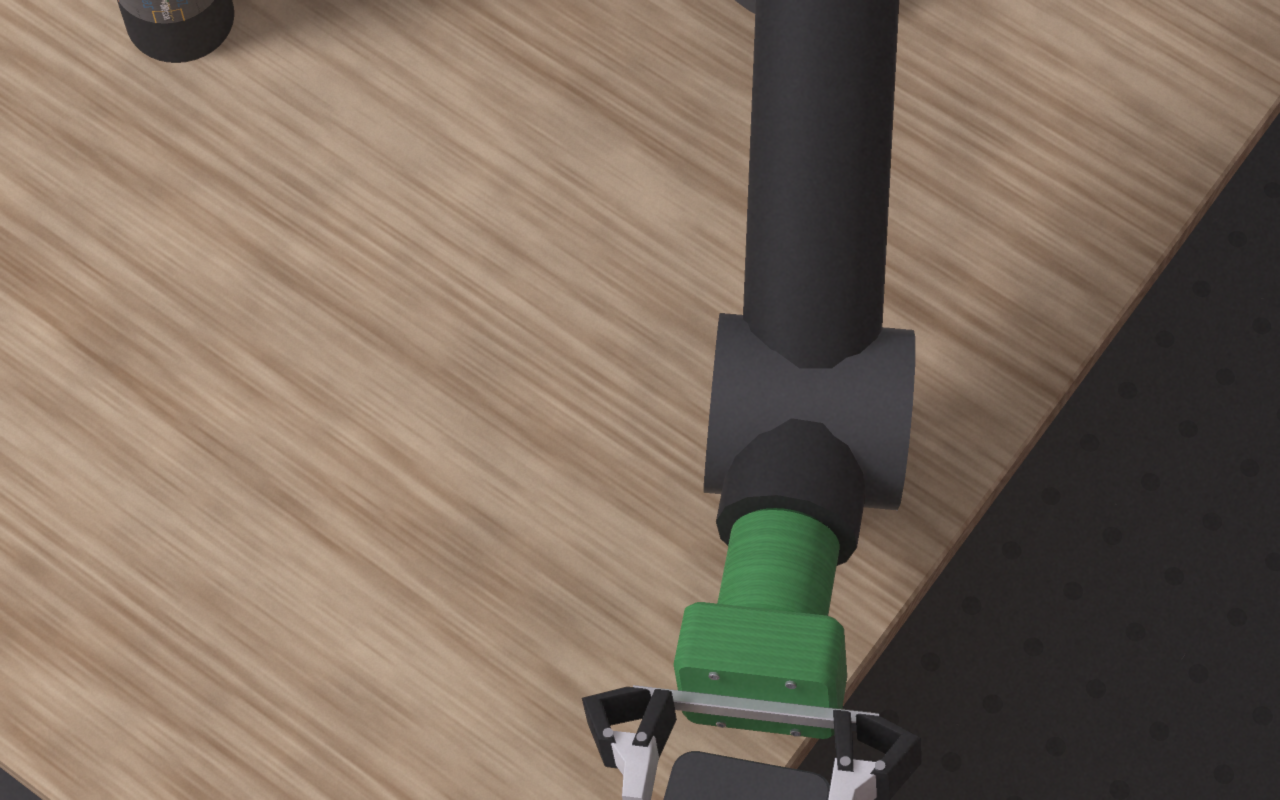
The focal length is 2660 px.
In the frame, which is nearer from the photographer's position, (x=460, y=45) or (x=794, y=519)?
(x=794, y=519)

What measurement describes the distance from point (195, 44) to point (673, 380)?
1.058ft

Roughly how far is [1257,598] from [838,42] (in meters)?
0.92

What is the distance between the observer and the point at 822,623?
1.17 metres

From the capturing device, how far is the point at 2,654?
51.64 inches

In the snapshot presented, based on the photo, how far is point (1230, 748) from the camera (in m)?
1.94

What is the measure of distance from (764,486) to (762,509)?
1.2cm

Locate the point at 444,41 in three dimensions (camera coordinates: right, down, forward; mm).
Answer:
(-107, -196, 1458)

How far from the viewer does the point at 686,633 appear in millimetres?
1173

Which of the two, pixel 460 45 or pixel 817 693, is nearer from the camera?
pixel 817 693

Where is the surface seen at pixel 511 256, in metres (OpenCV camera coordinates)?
(-0.068, -0.076, 1.403)

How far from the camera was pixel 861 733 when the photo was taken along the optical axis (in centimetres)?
117.2

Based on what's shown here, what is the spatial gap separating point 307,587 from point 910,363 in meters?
0.33

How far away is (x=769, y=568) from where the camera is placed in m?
1.19

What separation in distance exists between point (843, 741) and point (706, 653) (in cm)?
7.1

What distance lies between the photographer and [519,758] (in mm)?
1290

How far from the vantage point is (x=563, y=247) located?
140.5 cm

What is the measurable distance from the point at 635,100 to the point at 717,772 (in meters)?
0.43

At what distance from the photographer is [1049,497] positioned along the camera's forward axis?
2018 millimetres

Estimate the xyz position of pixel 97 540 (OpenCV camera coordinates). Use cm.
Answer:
(-27.2, 7.0, 133.7)
